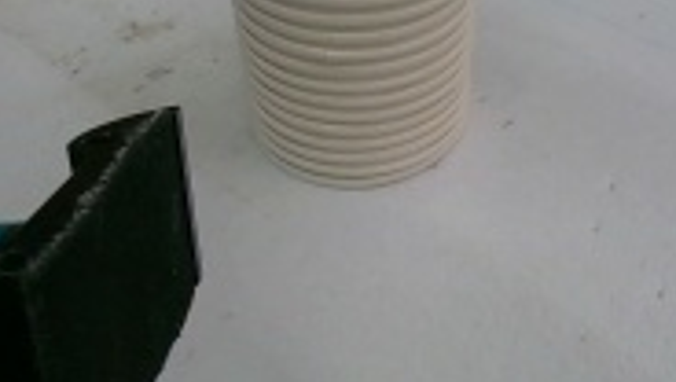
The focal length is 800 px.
Input: please estimate depth for the spot at (5, 192)
Output: ~0.258 metres
Input: please estimate depth for the spot at (196, 170)
Output: ~0.259 metres
Input: please estimate depth for the spot at (222, 34)
Output: ~0.314 metres
Input: please estimate depth for the spot at (321, 350)
Output: ~0.207 metres
